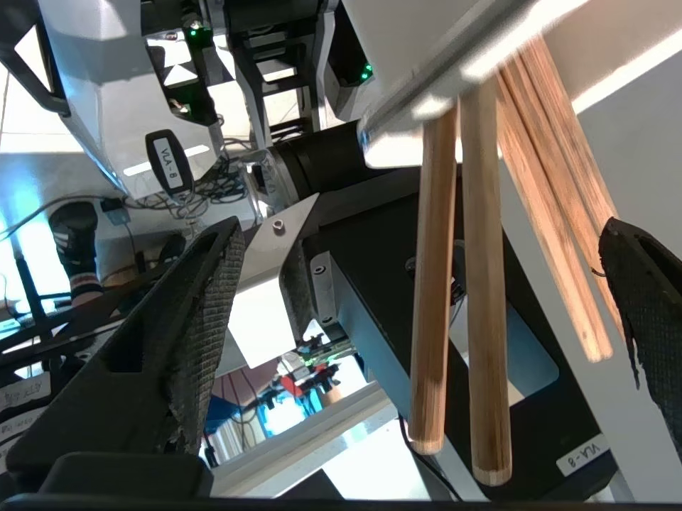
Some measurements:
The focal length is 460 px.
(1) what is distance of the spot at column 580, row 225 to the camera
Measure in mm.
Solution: 126 mm
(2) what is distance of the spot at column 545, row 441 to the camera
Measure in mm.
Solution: 287 mm
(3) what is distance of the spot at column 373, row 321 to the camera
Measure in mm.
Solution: 348 mm
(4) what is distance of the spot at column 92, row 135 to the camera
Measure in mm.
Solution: 615 mm
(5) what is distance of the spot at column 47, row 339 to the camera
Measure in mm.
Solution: 349 mm
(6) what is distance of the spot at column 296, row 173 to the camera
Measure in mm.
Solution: 451 mm
